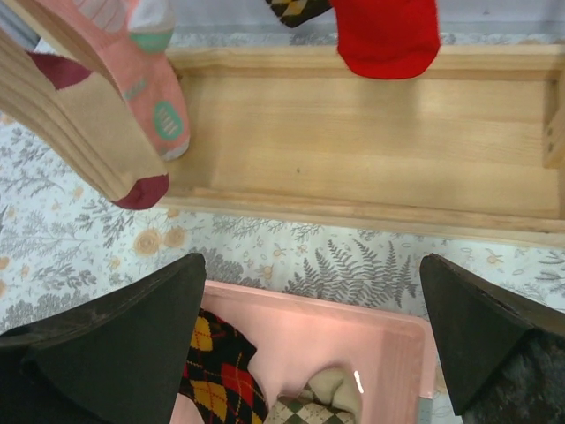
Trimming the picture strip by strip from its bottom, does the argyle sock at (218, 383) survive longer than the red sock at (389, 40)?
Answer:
no
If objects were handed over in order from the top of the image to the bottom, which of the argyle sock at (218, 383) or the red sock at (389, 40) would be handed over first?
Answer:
the red sock
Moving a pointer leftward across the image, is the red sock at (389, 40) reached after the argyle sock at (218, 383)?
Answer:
no
